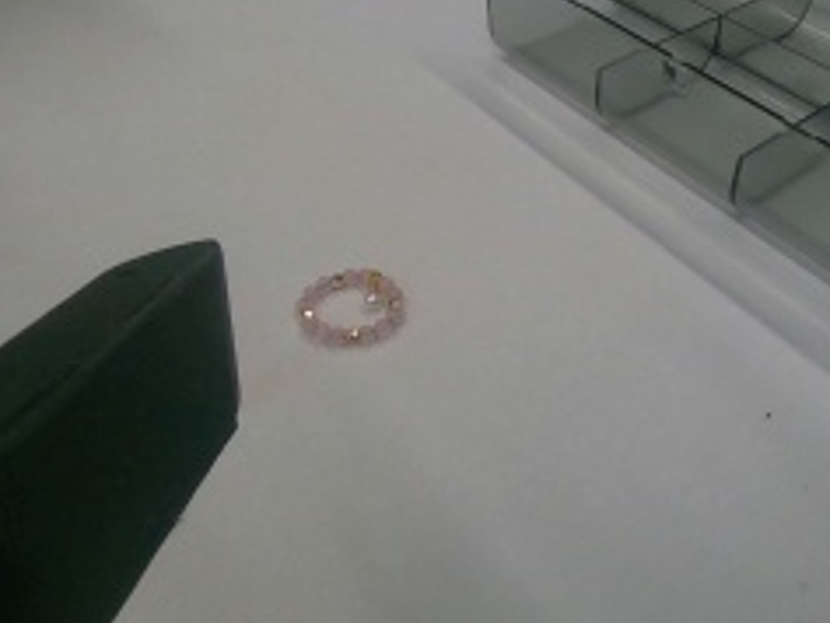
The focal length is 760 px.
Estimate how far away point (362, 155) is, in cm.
25.5
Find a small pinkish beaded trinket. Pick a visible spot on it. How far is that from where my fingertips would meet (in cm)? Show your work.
Where the fingertips would meet: pixel (574, 261), depth ≈ 11.2 cm
Small pinkish beaded trinket: pixel (383, 302), depth ≈ 20.7 cm
Ahead = object depth - fingertip depth = 20.7 - 11.2 = 9.5 cm
Right of the fingertips ≈ -4.4 cm
Down from the fingertips ≈ 1.7 cm
Straight-line distance = √(ahead² + right² + down²) = √(9.5² + (-4.4)² + 1.7²) = 10.6 cm
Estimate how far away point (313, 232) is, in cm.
22.7
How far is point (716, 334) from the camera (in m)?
0.201
